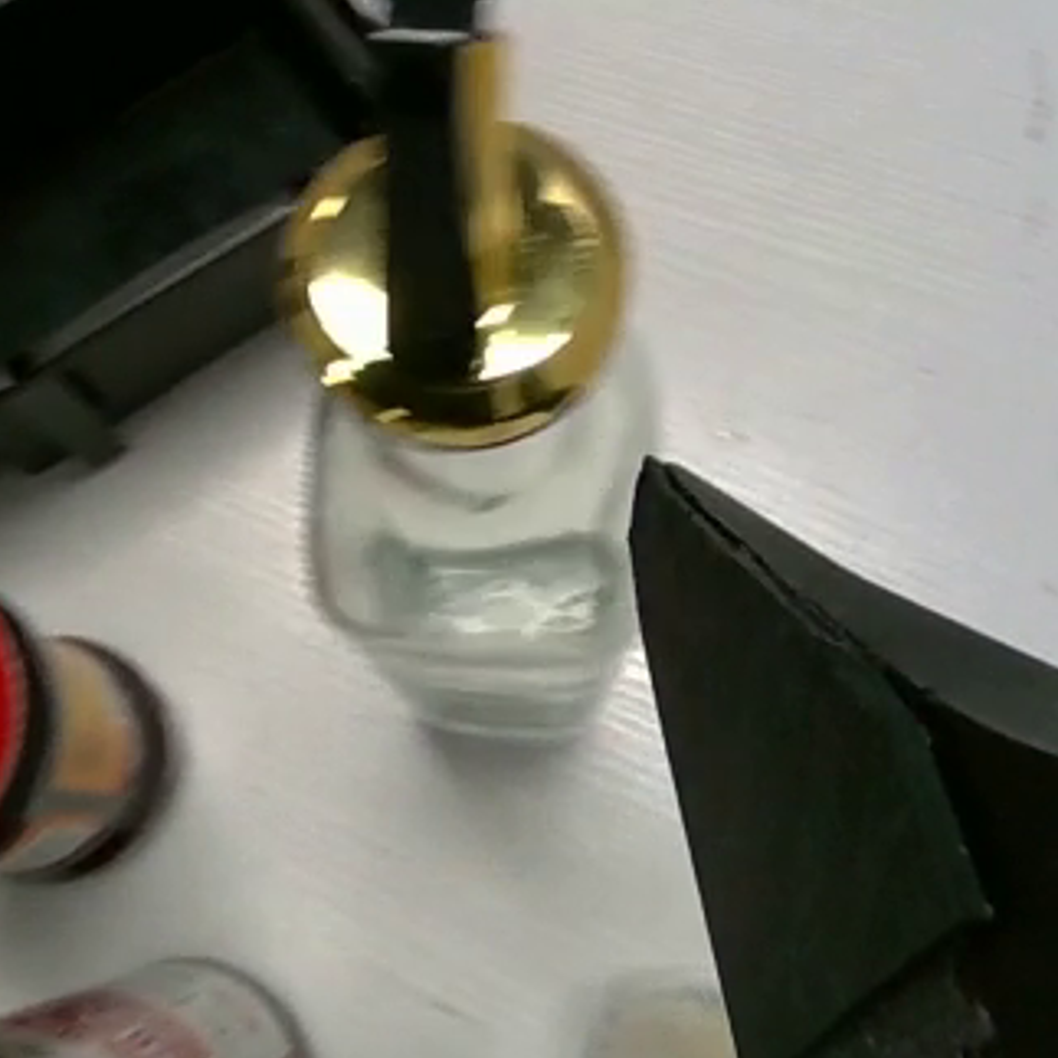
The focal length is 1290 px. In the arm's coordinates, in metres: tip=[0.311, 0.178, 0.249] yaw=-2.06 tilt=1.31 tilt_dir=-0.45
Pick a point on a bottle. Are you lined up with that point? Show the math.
Bottle: pixel (456, 250)
Where the gripper would land if lowered vertically: (439, 740)
Error right in the picture ≈ 0.024 m
Error up in the picture ≈ 0.007 m
Picture right, in the arm's axes = (cos(yaw), sin(yaw)) = (cos(-2.06), sin(-2.06)) = (-0.470, -0.883)
Picture up, in the arm's axes = (-sin(yaw), cos(yaw)) = (0.883, -0.470)
Move = error right × picture right + error up × picture up = 0.024 × (-0.470, -0.883) + 0.007 × (0.883, -0.470) = (-0.005, -0.024) m
Target = tip + move = (0.311, 0.178) + (-0.005, -0.024) = (0.306, 0.154) m
Distance to move = √((-0.005)² + (-0.024)²) = 0.025 m
Lined up (within 0.02 m)? 0.025 ≥ 0.02, so no
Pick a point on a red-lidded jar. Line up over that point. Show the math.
Red-lidded jar: pixel (34, 755)
Where the gripper would land if lowered vertically: (439, 740)
Error right in the picture ≈ -0.073 m
Error up in the picture ≈ -0.016 m
Picture right, in the arm's axes = (cos(yaw), sin(yaw)) = (cos(-2.06), sin(-2.06)) = (-0.470, -0.883)
Picture up, in the arm's axes = (-sin(yaw), cos(yaw)) = (0.883, -0.470)
Move = error right × picture right + error up × picture up = -0.073 × (-0.470, -0.883) + (-0.016) × (0.883, -0.470) = (0.020, 0.072) m
Target = tip + move = (0.311, 0.178) + (0.020, 0.072) = (0.331, 0.250) m
Distance to move = √(0.020² + 0.072²) = 0.075 m
Lined up before the move (within 0.02 m)? 0.075 ≥ 0.02, so no
